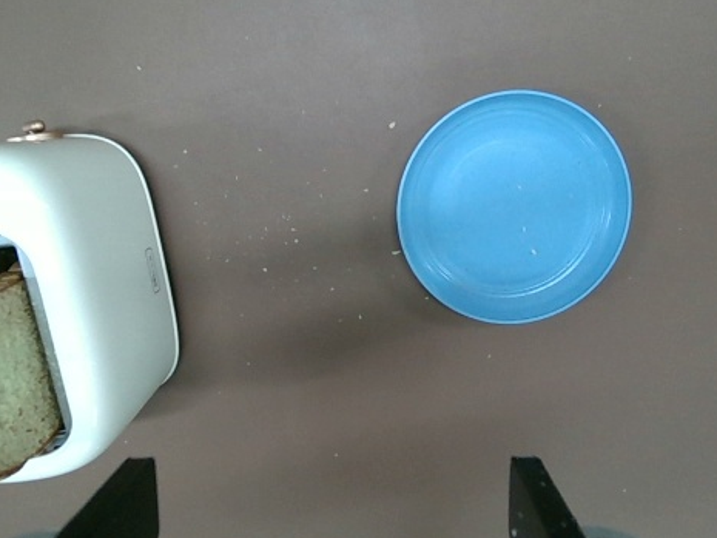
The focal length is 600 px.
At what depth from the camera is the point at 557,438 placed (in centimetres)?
57.7

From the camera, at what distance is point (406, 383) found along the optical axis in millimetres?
563

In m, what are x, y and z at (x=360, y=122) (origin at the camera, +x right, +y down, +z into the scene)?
(0.002, -0.125, 0.503)

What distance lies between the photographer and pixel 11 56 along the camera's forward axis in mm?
492

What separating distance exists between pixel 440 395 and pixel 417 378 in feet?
0.093

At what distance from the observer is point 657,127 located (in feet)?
1.645

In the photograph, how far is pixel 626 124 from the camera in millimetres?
501

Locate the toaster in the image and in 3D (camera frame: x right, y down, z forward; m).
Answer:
[93, 255], at (-0.175, -0.009, 0.398)

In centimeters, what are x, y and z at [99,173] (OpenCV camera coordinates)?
(-18.9, -7.0, 43.7)

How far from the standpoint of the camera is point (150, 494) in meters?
0.150

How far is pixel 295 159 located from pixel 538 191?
0.212 metres

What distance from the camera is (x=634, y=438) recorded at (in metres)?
0.577

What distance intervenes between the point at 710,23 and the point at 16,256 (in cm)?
56.4

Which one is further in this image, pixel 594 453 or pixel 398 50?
pixel 594 453

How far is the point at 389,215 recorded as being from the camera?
0.523 meters

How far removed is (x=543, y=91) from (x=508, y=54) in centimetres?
4.3

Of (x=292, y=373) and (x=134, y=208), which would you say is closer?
(x=134, y=208)

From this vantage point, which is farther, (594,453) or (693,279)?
(594,453)
